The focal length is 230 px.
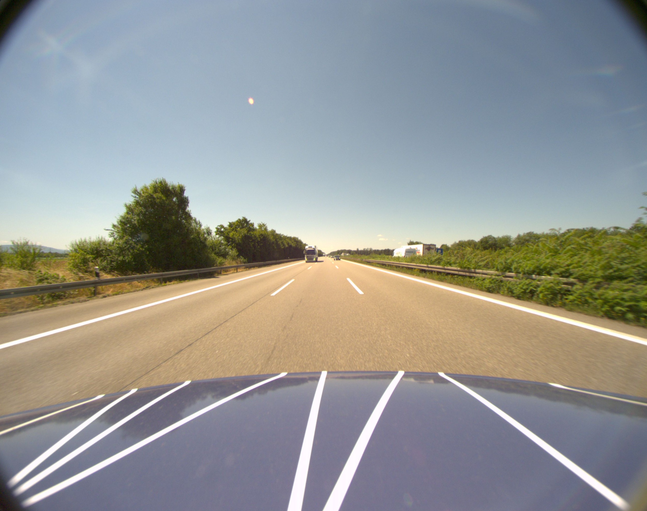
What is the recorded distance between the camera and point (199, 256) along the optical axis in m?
21.8

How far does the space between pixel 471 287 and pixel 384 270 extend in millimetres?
12249

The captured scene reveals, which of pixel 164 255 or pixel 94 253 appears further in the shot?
pixel 164 255

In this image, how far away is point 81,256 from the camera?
13.0 m

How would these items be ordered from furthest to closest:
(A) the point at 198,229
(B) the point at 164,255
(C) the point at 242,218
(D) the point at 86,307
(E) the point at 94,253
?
1. (C) the point at 242,218
2. (A) the point at 198,229
3. (B) the point at 164,255
4. (E) the point at 94,253
5. (D) the point at 86,307

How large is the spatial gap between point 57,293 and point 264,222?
4515cm

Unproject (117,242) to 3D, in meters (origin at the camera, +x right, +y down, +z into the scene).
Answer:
(-13.36, -0.97, 14.63)

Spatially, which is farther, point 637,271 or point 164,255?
point 164,255

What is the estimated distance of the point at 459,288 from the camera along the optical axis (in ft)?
32.7

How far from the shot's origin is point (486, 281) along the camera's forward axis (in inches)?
354

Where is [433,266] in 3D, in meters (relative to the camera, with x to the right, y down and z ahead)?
(6.48, 0.51, 13.48)

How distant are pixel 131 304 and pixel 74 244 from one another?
10.8 meters

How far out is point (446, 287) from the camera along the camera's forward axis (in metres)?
10.3

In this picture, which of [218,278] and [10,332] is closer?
[10,332]

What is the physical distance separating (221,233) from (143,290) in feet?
77.4

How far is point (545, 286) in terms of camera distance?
668 centimetres

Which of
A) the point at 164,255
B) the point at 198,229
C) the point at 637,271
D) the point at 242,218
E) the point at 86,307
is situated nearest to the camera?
the point at 637,271

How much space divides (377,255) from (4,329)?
32.9 m

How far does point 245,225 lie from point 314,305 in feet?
108

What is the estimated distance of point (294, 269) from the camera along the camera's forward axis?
91.1 feet

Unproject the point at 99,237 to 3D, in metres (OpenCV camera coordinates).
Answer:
(-15.24, -1.37, 15.41)

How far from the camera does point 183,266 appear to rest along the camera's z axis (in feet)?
65.9

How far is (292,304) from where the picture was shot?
25.8 feet
